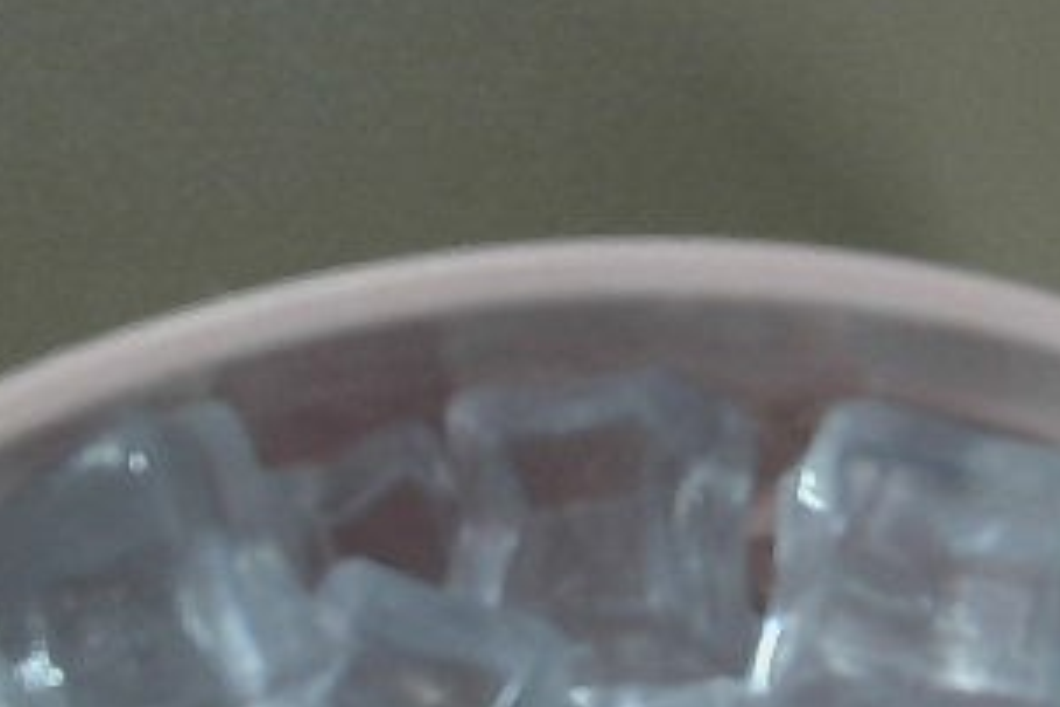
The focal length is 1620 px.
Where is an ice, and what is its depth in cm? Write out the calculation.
Pixel: (603, 484)
Endpoints: (463, 525), (743, 525)
Span in pixels = 743 − 463 = 280 px
Real span ≈ 2.3 cm
Distance from the camera = focal length × real span ÷ span in pixels = 1620 × 2.3 ÷ 280 = 13.3 cm
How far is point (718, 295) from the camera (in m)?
0.10
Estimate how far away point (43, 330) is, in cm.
19.1
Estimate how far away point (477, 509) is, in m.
0.14
